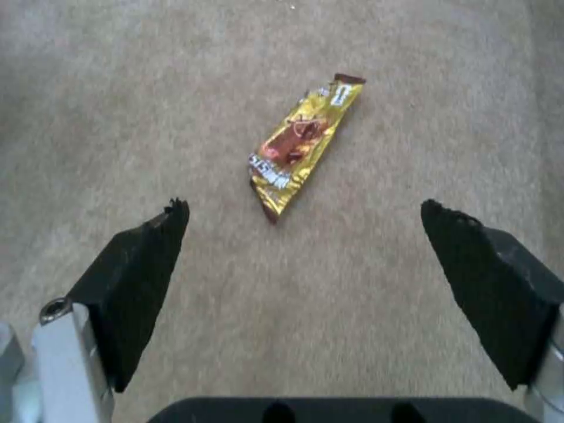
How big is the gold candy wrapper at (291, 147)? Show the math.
Physical size ≈ 19.5 cm
Edge pixels: (258, 195), (344, 74)
Size in the image = √((344 − 258)² + (195 − 74)²) = 148 px
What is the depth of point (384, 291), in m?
0.30
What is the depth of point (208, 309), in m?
0.28
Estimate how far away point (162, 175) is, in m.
0.35
